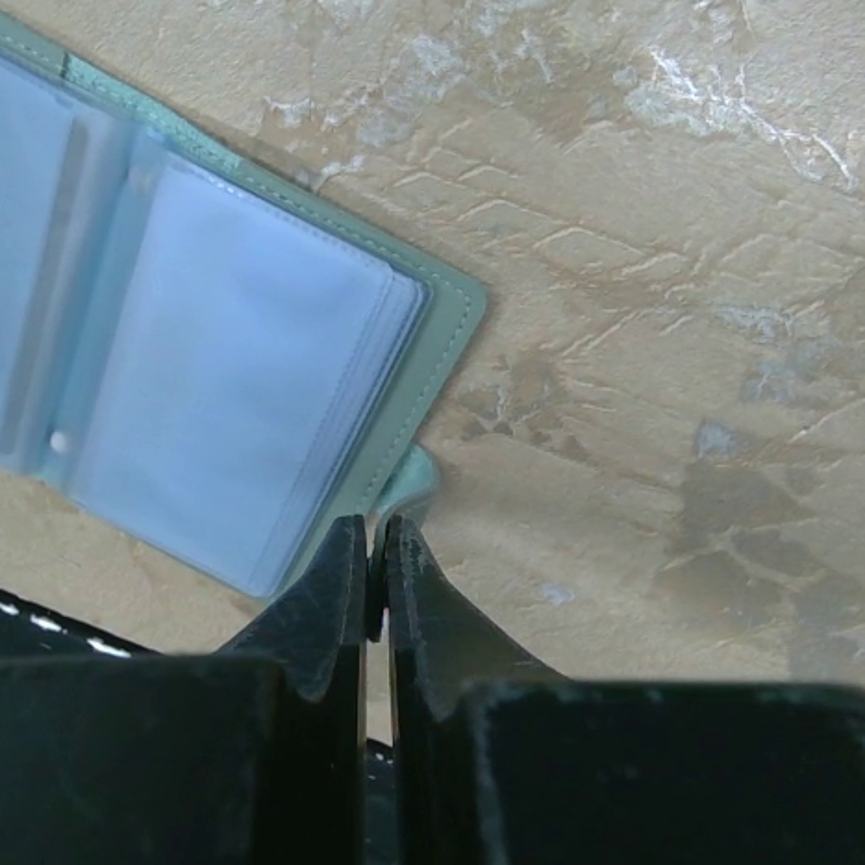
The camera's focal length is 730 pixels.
[INFO] gripper approach offset of the card holder located at [52, 275]: 6.0 cm
[INFO] the card holder located at [52, 275] lateral side relative to the gripper: left
